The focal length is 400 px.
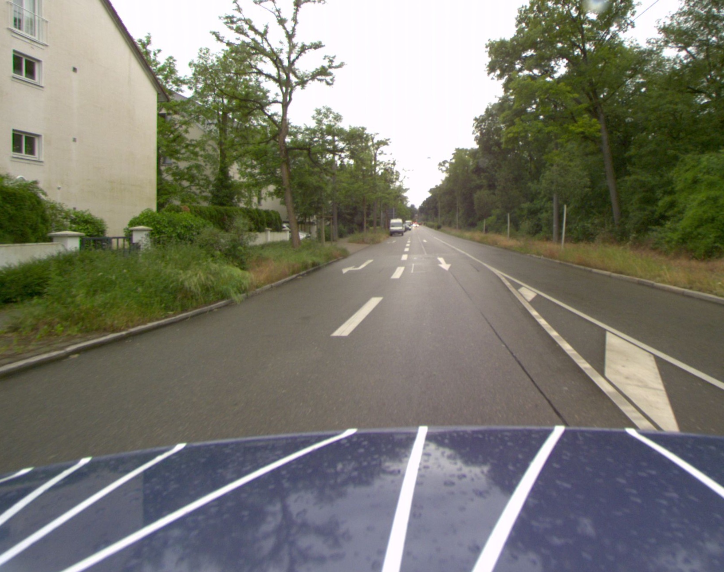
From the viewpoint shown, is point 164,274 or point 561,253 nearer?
point 164,274

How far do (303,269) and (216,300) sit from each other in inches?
196

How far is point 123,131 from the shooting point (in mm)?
18717

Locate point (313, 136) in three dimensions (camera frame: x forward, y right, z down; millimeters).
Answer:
(16289, -1862, -6087)

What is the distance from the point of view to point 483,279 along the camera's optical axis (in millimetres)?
11326

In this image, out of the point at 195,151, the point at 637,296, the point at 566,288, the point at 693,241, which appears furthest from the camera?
the point at 195,151

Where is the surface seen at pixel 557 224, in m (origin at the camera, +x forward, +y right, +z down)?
(28.36, 14.93, -4.48)

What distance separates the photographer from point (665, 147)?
1877cm

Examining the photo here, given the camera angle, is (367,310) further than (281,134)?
No

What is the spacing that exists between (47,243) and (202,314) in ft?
20.3

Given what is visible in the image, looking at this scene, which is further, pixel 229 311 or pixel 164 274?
pixel 229 311

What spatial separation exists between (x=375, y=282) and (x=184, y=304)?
522cm

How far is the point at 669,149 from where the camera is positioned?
19.0 meters

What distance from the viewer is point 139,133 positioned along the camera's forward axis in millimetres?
19522

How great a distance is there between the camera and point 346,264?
17.3m

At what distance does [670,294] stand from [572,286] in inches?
86.5

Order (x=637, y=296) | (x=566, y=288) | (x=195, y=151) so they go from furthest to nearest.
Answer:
(x=195, y=151) > (x=566, y=288) > (x=637, y=296)

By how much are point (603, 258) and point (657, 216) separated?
10.1 metres

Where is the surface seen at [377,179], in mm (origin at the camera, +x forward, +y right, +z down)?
(39075, 1755, -10517)

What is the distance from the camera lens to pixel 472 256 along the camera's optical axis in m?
18.7

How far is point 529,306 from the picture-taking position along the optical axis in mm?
7718

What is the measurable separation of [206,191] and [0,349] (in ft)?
80.3

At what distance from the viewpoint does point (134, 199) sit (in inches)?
774
